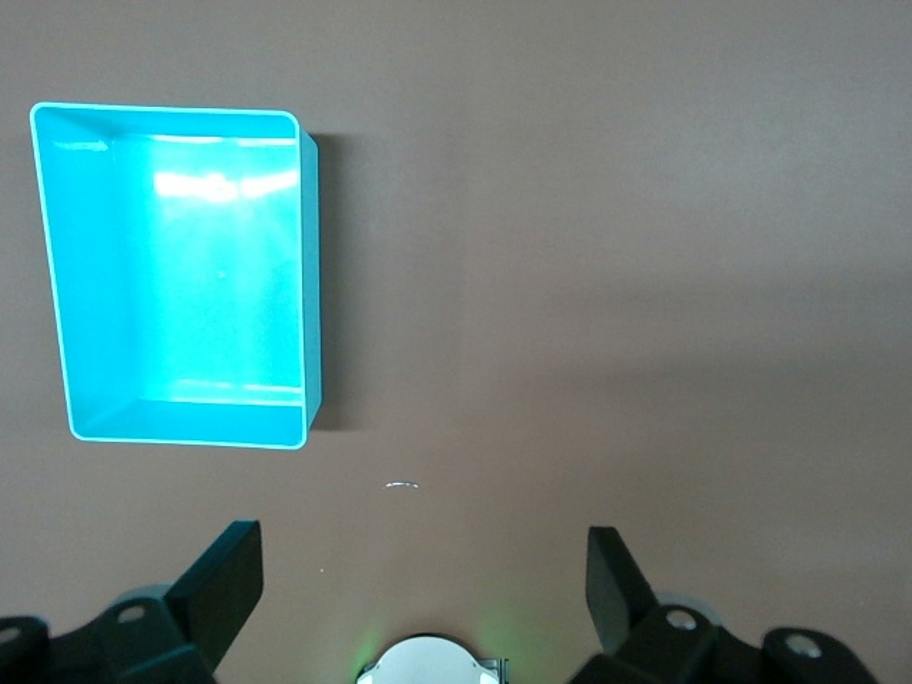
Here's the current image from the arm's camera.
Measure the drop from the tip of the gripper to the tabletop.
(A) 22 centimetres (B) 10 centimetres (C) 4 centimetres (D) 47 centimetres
D
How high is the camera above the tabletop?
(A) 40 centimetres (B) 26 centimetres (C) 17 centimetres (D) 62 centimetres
D
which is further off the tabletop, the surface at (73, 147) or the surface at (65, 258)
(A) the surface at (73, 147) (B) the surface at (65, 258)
B
